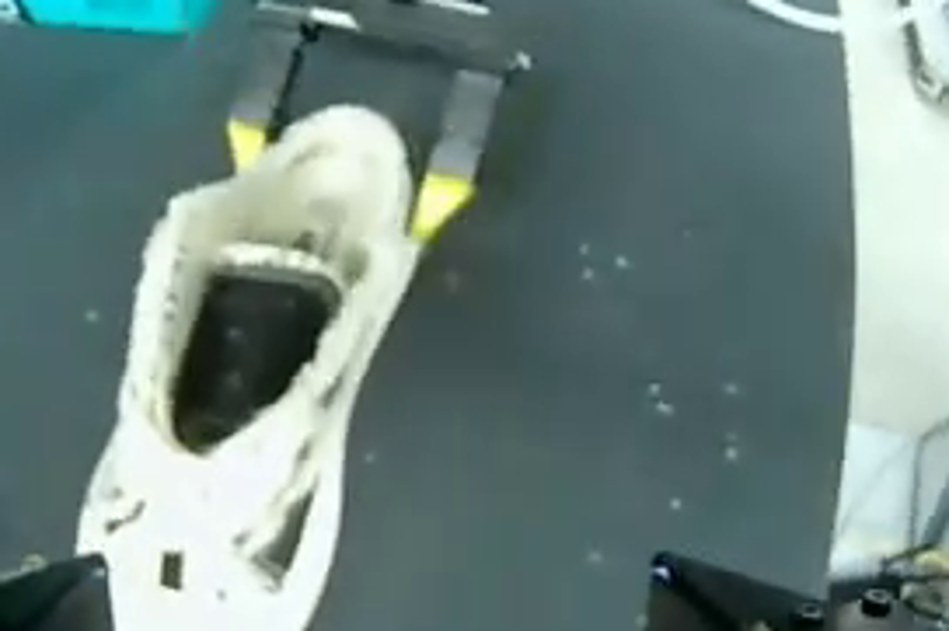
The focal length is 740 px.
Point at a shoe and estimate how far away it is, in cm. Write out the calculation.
Location: (273, 273)
Opposite edges: (125, 371), (344, 432)
Size in pixels = √((344 - 125)² + (432 - 371)²) = 227 px
Physical size ≈ 7.8 cm
Distance = focal length × physical size / size in pixels = 740 × 7.8 / 227 = 25.4 cm
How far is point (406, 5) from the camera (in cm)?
31.2
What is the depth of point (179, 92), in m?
0.41
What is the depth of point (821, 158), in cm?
38.7
